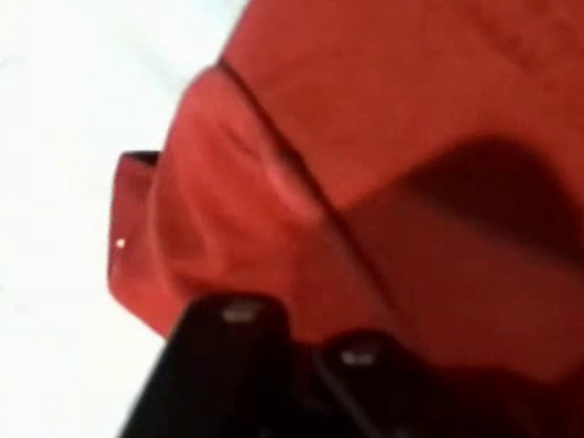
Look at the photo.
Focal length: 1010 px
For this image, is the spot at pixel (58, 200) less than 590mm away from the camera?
yes

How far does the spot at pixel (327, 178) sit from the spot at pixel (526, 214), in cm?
Around 3.0cm.

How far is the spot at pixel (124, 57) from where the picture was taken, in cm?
32.9cm from the camera.

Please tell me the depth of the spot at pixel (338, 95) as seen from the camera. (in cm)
It's roughly 14.5cm from the lens.

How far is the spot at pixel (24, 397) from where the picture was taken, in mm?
It's roughly 606mm from the lens.

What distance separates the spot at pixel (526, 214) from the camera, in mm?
Close to 131mm.

